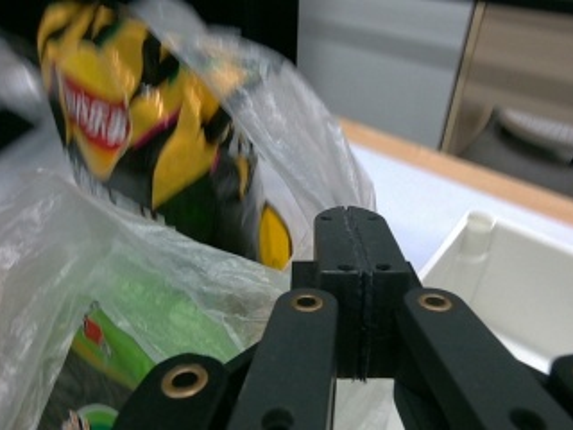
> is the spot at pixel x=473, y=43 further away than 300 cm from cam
no
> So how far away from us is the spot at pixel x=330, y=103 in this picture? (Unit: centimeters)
roughly 161.8 cm
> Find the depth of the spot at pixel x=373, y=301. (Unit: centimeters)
roughly 8.1 cm
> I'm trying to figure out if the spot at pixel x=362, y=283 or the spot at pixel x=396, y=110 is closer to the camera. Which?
the spot at pixel x=362, y=283
